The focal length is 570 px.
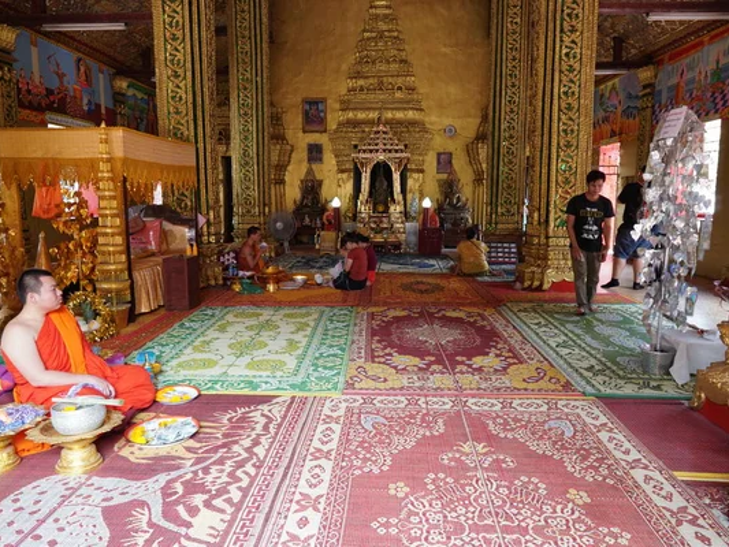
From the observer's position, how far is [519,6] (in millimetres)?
11973

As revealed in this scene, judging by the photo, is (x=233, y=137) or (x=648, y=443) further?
(x=233, y=137)

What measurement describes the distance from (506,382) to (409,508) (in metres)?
1.95

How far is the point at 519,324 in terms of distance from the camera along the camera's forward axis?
625 centimetres

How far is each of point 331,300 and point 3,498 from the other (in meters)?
5.18

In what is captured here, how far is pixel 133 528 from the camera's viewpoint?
2495 mm

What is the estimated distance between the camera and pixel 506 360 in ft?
16.2

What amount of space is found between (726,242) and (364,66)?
9.84 meters

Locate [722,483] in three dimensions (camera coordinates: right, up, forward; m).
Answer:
(1.81, -1.06, 2.87)

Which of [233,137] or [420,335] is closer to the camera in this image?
[420,335]

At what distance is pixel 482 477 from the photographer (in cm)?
293

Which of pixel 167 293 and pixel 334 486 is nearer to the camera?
pixel 334 486

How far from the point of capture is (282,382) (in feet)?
14.3

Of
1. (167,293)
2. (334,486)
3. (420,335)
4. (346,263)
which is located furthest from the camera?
(346,263)

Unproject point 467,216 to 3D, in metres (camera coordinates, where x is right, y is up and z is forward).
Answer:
(2.79, 1.54, 15.46)

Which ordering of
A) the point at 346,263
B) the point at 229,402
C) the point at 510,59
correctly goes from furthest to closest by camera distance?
the point at 510,59 > the point at 346,263 > the point at 229,402

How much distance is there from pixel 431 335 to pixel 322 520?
339 centimetres

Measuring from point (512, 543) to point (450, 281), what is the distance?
7.26m

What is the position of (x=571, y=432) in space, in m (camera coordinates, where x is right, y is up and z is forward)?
(1.26, -0.97, 3.47)

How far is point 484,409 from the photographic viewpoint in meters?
3.83

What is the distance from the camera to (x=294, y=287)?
8.63m

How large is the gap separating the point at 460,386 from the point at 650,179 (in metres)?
2.21

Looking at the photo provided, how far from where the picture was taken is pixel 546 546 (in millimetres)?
2392
